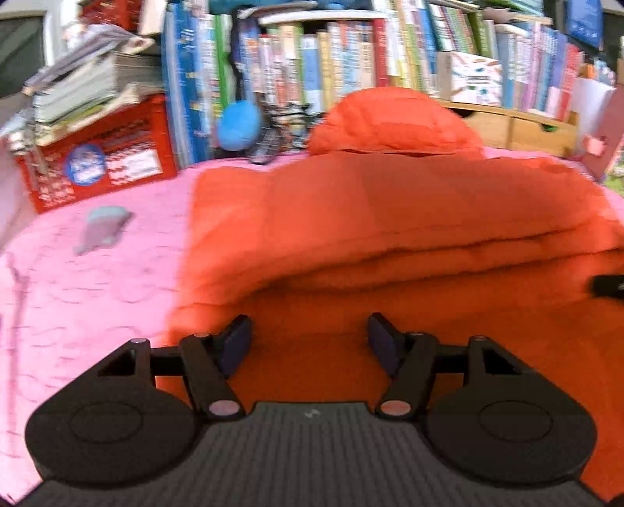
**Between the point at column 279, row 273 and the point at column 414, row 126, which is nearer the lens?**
point at column 279, row 273

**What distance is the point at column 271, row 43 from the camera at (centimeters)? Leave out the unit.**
36.6

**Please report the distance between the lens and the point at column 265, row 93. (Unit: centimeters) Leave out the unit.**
41.1

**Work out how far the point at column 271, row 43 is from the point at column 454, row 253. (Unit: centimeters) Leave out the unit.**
41.7

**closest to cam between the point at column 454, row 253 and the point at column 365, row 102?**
point at column 454, row 253

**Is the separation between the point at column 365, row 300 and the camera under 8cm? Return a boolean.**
False

